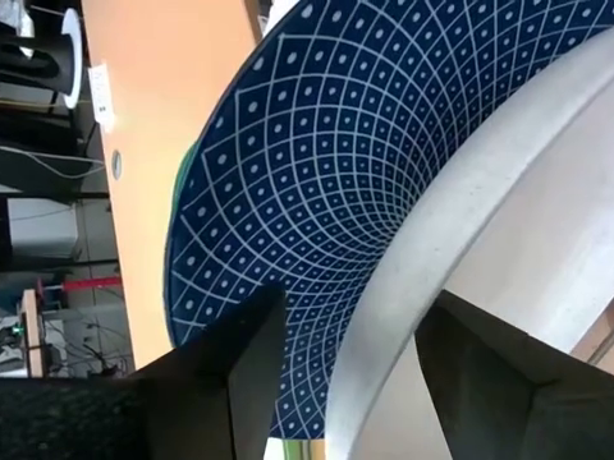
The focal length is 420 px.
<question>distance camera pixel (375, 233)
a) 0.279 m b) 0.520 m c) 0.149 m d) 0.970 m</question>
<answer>c) 0.149 m</answer>
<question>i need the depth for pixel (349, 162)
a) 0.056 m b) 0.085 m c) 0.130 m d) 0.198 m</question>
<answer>c) 0.130 m</answer>
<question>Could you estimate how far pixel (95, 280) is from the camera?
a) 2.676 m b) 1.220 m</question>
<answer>a) 2.676 m</answer>
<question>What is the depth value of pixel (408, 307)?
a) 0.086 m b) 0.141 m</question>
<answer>a) 0.086 m</answer>
